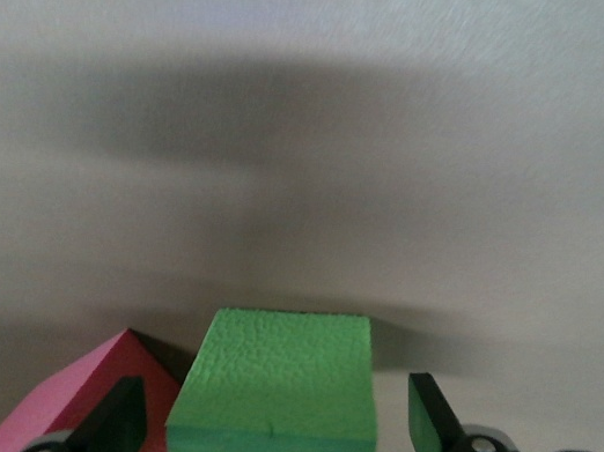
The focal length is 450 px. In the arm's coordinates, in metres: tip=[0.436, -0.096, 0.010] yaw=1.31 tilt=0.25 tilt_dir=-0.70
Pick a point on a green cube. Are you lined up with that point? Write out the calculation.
Green cube: at (277, 384)
Going straight down, the gripper lands at: (277, 379)
Gap right in the picture ≈ 0.005 m
Gap up in the picture ≈ 0.020 m
Picture right, in the arm's axes = (cos(yaw), sin(yaw)) = (cos(1.31), sin(1.31)) = (0.258, 0.966)
Picture up, in the arm's axes = (-sin(yaw), cos(yaw)) = (-0.966, 0.258)
Move = gap right * picture right + gap up * picture up = 0.005 * (0.258, 0.966) + 0.020 * (-0.966, 0.258) = (-0.018, 0.010) m
Goal = tip + move = (0.436, -0.096) + (-0.018, 0.010) = (0.418, -0.086) m
Length of the move = sqrt((-0.018)^2 + 0.010^2) = 0.021 m
Lined up (within 0.02 m)? 0.021 >= 0.02, so no
